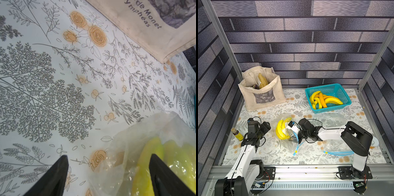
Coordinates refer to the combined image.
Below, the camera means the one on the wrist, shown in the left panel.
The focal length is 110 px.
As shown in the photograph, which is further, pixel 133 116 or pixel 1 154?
pixel 133 116

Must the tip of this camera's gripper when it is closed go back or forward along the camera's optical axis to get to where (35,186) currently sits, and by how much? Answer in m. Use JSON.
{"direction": "back", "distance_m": 0.029}

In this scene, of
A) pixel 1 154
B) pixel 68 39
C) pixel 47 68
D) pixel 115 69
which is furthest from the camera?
pixel 115 69

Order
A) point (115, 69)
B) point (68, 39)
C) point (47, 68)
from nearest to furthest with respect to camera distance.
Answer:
point (47, 68) → point (68, 39) → point (115, 69)

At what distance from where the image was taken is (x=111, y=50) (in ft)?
0.72

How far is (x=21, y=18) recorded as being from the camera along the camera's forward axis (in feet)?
0.49

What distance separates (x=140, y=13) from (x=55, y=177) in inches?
10.07

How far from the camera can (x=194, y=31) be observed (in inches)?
8.82

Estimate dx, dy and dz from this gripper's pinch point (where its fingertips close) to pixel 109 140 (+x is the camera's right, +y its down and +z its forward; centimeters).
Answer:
(1.1, 1.6, 8.8)

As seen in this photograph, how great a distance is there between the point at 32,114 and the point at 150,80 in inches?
10.18

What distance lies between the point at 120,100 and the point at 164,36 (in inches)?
6.65

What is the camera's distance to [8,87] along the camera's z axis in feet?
0.43

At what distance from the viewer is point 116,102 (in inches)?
8.04

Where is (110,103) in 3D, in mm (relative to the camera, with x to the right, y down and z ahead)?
(23, 9, 197)

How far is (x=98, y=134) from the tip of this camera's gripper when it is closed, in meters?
0.08

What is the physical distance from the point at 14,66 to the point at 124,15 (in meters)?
0.21

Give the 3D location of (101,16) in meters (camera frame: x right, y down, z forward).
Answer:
(0.008, -0.156, 0.223)

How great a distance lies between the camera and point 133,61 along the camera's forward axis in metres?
0.25

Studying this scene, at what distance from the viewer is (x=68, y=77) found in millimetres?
167

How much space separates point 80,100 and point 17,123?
0.08 m

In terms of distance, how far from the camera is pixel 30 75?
0.472 ft

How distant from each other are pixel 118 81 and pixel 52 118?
133mm

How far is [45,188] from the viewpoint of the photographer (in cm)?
6.6

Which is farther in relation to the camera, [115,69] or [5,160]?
[115,69]

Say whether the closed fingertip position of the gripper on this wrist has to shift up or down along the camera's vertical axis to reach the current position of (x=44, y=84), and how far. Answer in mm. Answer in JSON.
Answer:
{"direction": "up", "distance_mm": 67}

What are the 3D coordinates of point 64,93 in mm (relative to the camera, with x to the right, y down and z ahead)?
(-46, -6, 161)

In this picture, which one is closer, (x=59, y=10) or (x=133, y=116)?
(x=59, y=10)
